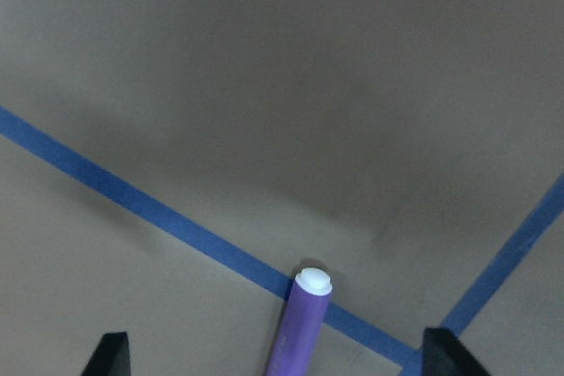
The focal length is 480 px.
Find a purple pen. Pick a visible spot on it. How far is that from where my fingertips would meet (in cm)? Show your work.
Where the fingertips would meet: at (272, 340), depth ≈ 16.0 cm
Purple pen: at (309, 296), depth ≈ 19.0 cm
Ahead = object depth − fingertip depth = 19.0 − 16.0 = 3.0 cm
Right of the fingertips ≈ 1.7 cm
Down from the fingertips ≈ -0.7 cm
Straight-line distance = √(ahead² + right² + down²) = √(3.0² + 1.7² + (-0.7)²) = 3.5 cm
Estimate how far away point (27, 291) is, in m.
0.210
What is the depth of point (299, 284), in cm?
19.3
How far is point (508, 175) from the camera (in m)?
0.187
